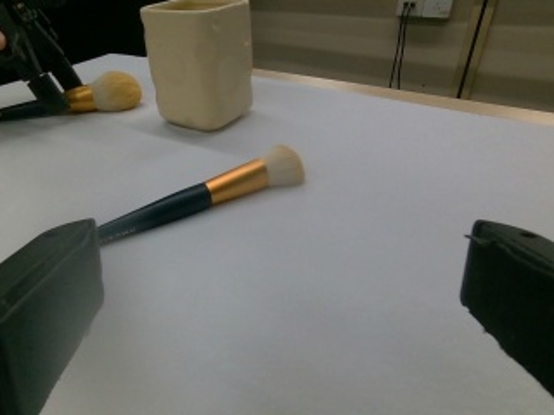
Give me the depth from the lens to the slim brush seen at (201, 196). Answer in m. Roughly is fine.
The camera is 0.25 metres from the slim brush seen at (201, 196).
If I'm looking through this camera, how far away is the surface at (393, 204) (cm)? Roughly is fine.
Close to 26 centimetres.
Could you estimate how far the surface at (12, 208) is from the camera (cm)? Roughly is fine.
The depth is 26 centimetres.
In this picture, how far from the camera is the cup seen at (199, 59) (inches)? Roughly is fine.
It's 12 inches away.
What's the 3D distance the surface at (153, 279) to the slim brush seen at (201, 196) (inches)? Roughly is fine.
Straight line: 3 inches.
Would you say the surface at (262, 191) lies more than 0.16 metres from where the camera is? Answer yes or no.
Yes
